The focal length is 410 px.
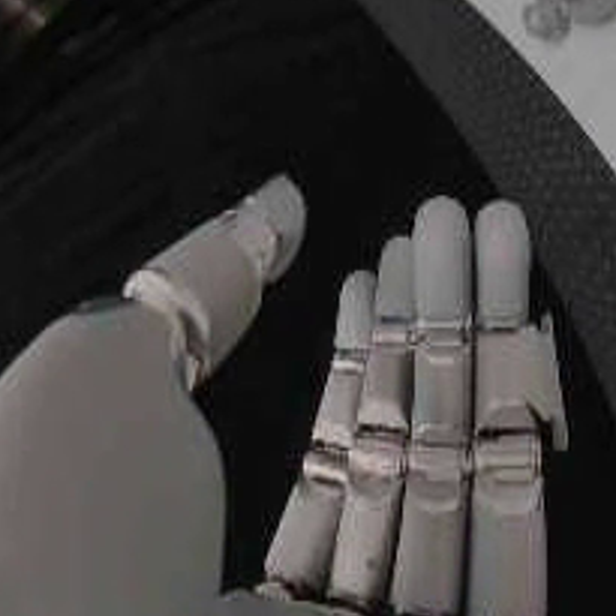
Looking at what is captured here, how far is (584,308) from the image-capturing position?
0.807ft

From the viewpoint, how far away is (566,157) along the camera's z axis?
222mm

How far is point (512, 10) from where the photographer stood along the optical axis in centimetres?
21.6

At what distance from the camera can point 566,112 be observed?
0.683ft

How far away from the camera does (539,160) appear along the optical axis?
0.823 feet

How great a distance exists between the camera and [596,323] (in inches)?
9.29

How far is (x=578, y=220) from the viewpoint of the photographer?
0.229m

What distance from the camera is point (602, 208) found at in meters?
0.203
